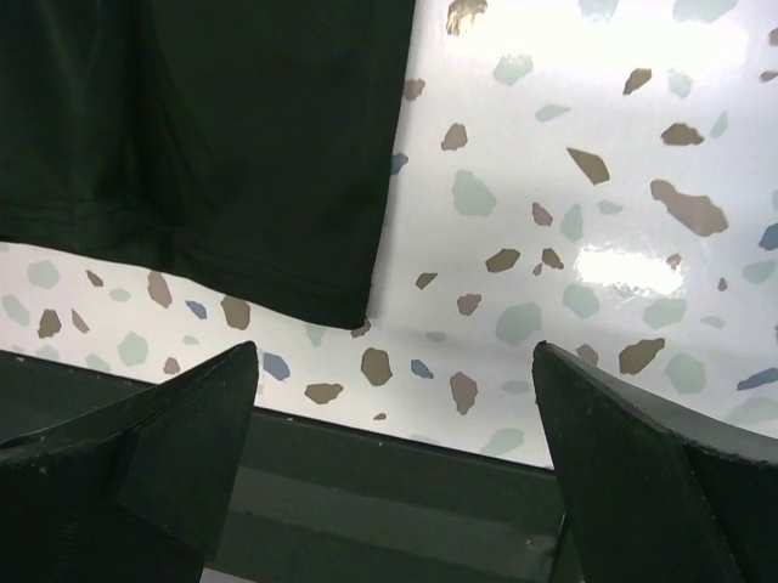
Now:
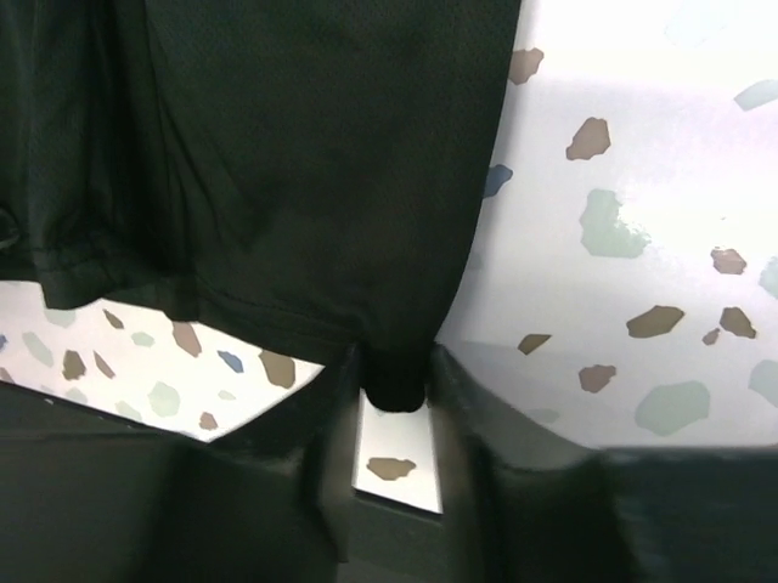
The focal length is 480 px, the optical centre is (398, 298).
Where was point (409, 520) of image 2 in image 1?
[337, 437]
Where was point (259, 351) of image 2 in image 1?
[221, 298]
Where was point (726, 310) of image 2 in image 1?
[544, 250]
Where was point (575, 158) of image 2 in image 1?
[447, 149]
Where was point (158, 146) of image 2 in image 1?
[155, 133]
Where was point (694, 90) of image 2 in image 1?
[513, 109]
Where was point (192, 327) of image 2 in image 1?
[166, 281]
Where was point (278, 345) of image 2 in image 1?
[238, 290]
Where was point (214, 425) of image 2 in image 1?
[177, 369]
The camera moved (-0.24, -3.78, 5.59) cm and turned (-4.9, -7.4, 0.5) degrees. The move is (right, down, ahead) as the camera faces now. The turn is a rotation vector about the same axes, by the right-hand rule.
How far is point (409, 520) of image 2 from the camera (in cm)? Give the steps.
Match in image 1: (337, 437)
Lens distortion: small
Without the rotation = (337, 437) rotated by (4.9, 7.4, -0.5) degrees = (401, 393)
Parallax in y = 393 - 520 = -127 px
Pixels from centre = 393 - 298 = 95 px
Depth = (focal length × move down - pixels from centre × move ahead) / parallax = (480 × (-3.78) - 95 × 5.59) / (-127) = (-1814.4 - 531.05) / (-127) = -2345.45 / (-127) = 18.5 cm
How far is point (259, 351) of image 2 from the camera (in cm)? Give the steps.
Match in image 1: (221, 298)
Lens distortion: small
Without the rotation = (221, 298) rotated by (4.9, 7.4, -0.5) degrees = (288, 259)
Parallax in y = 259 - 351 = -92 px
Pixels from centre = 259 - 298 = -39 px
Depth = (focal length × move down - pixels from centre × move ahead) / parallax = (480 × (-3.78) - (-39) × 5.59) / (-92) = (-1814.4 - (-218.01)) / (-92) = -1596.39 / (-92) = 17.4 cm
